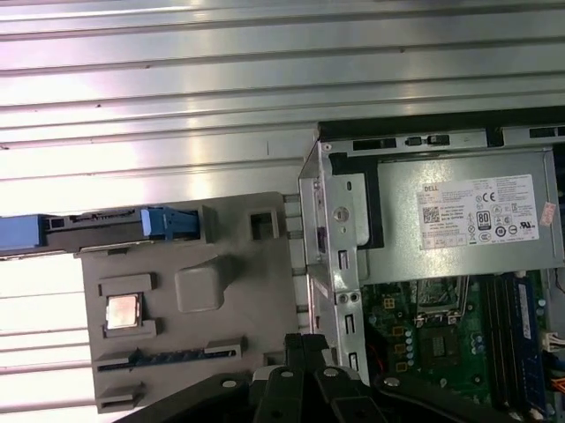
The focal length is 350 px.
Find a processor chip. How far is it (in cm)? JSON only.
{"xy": [122, 308], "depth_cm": 35.6}
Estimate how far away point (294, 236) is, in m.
0.379
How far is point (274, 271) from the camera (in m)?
0.372
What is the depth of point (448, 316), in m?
0.358
